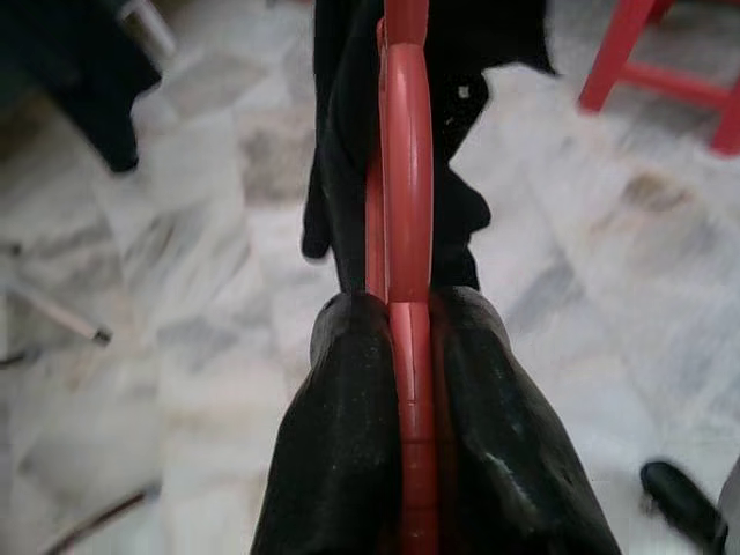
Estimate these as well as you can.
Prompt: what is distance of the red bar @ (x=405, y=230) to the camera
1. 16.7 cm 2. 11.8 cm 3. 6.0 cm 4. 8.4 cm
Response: 4. 8.4 cm

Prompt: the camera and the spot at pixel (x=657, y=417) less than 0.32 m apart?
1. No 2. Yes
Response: 1. No

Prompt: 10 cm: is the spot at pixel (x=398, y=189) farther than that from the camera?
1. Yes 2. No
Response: 2. No

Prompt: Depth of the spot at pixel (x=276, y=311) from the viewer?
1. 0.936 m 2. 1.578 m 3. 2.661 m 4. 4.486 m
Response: 1. 0.936 m

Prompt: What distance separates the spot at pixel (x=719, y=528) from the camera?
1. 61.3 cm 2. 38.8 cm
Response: 1. 61.3 cm

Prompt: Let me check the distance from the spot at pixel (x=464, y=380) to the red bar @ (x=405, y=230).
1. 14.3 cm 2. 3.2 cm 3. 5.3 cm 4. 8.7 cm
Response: 2. 3.2 cm

